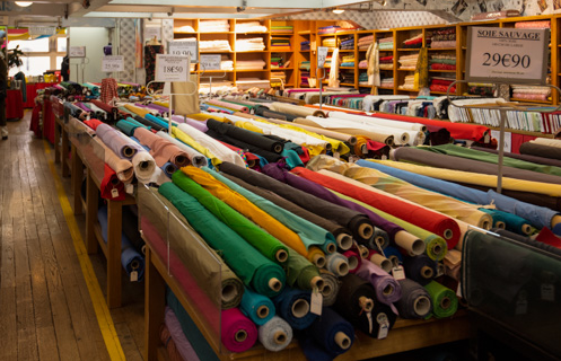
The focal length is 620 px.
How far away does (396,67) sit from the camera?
11650 mm

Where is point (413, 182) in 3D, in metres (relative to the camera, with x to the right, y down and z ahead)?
(0.67, 0.01, 3.13)

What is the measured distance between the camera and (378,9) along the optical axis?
1005 cm

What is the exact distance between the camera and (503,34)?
2.70 meters

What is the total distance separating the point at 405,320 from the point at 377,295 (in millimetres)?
162

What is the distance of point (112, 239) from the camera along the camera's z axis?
4.52 meters

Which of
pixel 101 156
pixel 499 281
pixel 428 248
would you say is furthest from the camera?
pixel 101 156

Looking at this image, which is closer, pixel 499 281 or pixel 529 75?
pixel 499 281

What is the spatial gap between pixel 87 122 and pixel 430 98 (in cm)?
401

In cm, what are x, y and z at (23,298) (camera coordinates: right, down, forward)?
(-191, 88, 470)

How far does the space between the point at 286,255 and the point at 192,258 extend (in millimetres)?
354

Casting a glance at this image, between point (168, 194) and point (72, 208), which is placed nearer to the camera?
point (168, 194)

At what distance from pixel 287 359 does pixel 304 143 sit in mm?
2456

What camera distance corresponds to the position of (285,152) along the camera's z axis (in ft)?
13.2

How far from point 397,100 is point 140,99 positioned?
385 cm

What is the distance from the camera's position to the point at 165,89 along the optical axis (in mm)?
5472

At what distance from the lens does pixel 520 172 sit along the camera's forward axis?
295 cm

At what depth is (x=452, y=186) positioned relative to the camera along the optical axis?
114 inches

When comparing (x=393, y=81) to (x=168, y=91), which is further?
(x=393, y=81)

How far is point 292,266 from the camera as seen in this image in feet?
6.42

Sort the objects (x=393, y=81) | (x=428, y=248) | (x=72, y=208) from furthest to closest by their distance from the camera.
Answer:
(x=393, y=81) → (x=72, y=208) → (x=428, y=248)

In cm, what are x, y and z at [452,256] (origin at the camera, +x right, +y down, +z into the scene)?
(61, 27, 221)

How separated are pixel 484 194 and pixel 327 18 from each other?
33.4ft
